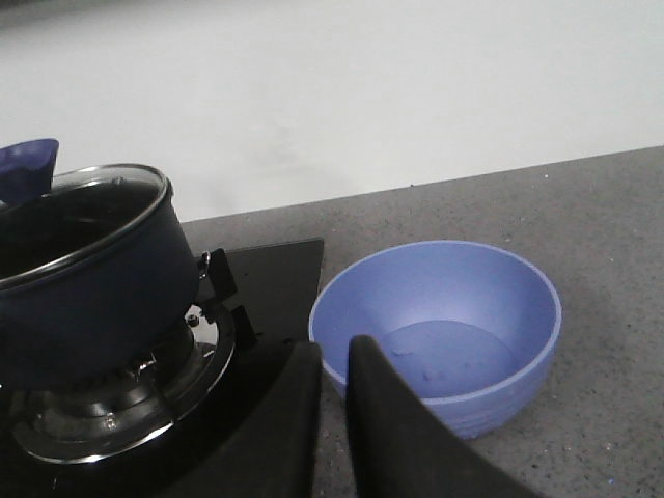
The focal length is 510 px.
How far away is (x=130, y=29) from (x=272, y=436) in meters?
0.568

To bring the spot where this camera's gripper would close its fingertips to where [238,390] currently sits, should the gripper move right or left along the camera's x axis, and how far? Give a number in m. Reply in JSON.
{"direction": "left", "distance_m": 0.018}

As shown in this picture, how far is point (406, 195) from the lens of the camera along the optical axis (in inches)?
23.53

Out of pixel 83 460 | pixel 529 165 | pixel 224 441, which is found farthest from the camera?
pixel 529 165

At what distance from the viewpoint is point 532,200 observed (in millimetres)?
533

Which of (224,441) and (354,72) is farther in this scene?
(354,72)

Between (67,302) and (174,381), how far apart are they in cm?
12.1

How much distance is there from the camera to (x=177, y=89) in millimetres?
572

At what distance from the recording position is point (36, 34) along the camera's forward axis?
0.544 metres

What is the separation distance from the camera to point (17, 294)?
28.6 cm

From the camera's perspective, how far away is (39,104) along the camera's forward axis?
1.908 feet

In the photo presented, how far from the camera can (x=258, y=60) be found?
0.557 m

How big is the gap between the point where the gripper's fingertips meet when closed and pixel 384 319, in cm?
27.2

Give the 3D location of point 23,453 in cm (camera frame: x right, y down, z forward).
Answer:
(-22.5, 15.5, 36.7)

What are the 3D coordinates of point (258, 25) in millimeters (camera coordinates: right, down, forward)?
(-81, -225, 539)

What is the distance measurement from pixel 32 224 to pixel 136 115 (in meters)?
0.277

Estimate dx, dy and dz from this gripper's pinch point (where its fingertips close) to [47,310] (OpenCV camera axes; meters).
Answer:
(-0.168, 0.010, 0.180)

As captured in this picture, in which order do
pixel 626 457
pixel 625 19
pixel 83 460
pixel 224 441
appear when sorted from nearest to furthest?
pixel 224 441, pixel 626 457, pixel 83 460, pixel 625 19

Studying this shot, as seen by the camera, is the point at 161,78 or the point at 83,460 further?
the point at 161,78

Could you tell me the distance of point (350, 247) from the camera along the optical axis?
530 mm

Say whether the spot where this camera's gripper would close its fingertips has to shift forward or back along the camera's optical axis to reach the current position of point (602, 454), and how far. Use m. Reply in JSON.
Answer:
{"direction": "forward", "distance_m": 0.168}

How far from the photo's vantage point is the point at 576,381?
1.085 feet

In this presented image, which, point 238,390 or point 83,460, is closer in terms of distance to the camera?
point 238,390

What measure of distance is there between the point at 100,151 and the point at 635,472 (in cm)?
60.0

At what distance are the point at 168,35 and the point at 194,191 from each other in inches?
7.21

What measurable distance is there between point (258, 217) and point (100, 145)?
0.666 ft

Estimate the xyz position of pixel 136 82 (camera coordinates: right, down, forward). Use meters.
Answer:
(-0.222, -0.173, 0.568)
